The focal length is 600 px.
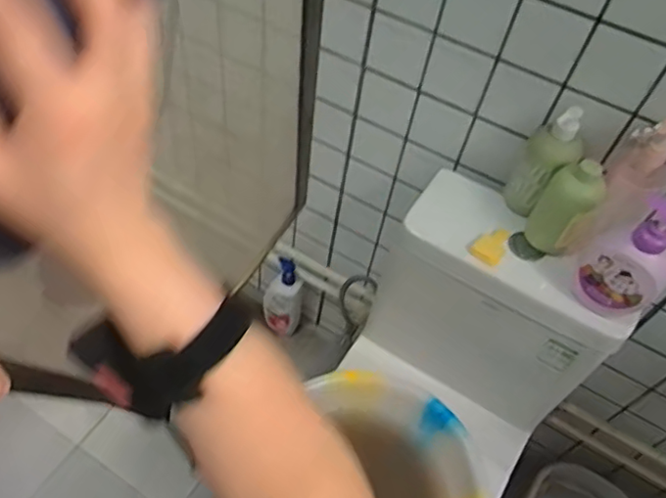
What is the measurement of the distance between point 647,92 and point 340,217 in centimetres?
62.3

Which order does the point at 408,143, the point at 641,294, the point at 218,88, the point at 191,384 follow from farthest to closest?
1. the point at 218,88
2. the point at 408,143
3. the point at 641,294
4. the point at 191,384

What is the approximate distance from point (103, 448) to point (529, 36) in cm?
120.3

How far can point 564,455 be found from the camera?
1.380 m

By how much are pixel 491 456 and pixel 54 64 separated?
100.4 cm

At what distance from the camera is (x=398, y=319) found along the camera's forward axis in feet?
3.510

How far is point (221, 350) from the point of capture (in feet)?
0.980

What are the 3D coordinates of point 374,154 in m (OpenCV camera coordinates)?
(0.073, -0.171, 1.113)

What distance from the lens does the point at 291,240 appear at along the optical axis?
141.7 cm

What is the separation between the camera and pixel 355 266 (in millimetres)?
1359

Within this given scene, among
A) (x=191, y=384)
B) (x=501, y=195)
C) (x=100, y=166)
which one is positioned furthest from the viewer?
(x=501, y=195)

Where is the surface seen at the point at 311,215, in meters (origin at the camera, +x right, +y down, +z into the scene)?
(-0.049, -0.072, 1.333)

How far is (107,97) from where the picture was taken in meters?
0.244

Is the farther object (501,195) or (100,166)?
(501,195)

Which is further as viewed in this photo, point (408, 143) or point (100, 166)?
point (408, 143)

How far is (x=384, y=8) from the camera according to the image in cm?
90.9

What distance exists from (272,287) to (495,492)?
0.724 metres

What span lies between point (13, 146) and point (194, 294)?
104mm

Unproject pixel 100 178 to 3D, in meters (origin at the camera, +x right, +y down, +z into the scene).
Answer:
(-0.101, -0.030, 0.254)

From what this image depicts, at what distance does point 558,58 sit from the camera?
2.687ft

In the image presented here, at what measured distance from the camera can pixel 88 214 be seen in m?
0.257

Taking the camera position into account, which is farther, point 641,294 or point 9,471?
point 9,471

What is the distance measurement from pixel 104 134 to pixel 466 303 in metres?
0.780
